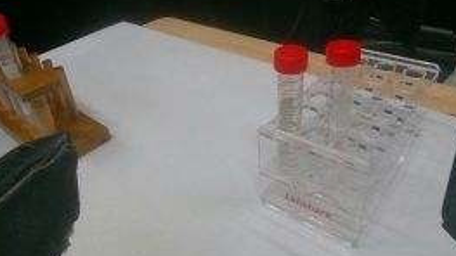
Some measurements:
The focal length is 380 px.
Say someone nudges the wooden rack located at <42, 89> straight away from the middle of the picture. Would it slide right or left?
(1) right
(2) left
2
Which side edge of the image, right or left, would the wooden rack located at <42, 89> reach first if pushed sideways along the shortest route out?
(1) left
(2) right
1
